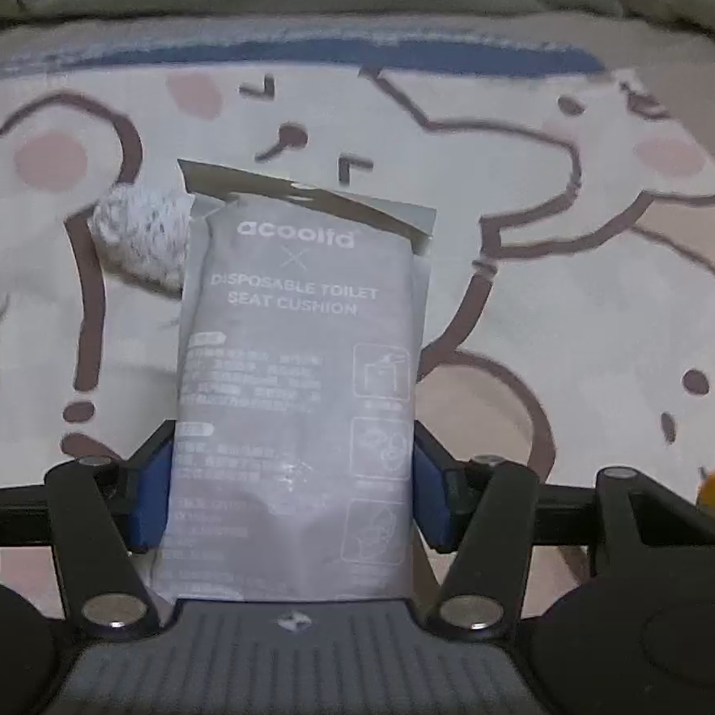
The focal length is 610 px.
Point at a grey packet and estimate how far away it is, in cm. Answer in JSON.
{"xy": [300, 304], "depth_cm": 15.6}
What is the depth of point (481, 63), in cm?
47.6
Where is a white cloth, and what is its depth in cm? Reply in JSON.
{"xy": [138, 223], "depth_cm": 28.0}
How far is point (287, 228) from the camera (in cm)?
16.6
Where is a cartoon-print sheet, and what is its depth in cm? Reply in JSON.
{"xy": [610, 296], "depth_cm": 32.7}
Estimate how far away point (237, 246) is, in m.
0.164
